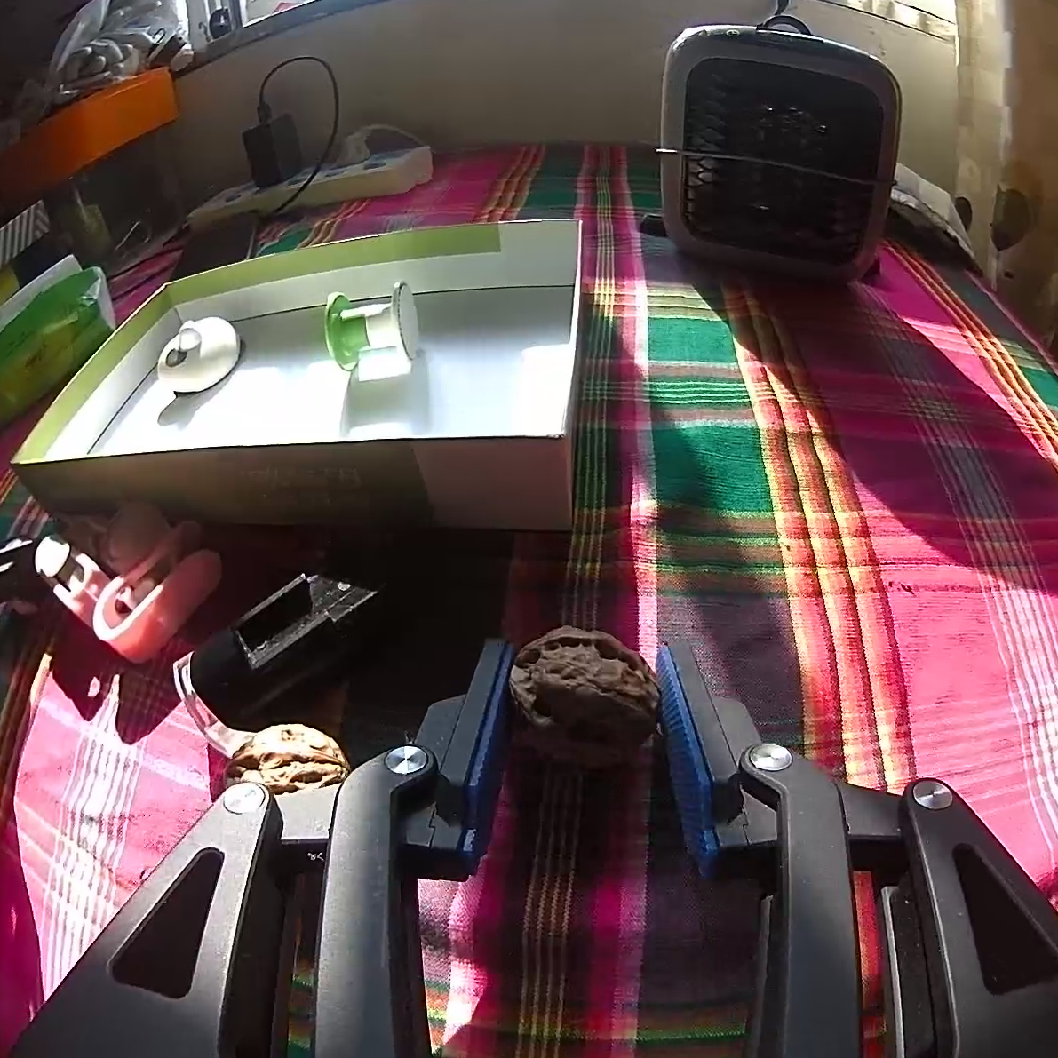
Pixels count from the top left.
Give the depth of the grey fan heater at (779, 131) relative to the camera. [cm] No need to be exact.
19 centimeters

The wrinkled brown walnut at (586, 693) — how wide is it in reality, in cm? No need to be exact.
3 centimeters

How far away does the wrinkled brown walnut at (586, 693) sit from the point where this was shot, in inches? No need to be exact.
4 inches

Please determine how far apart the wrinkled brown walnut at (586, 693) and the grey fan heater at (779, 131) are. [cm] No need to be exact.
25 centimeters

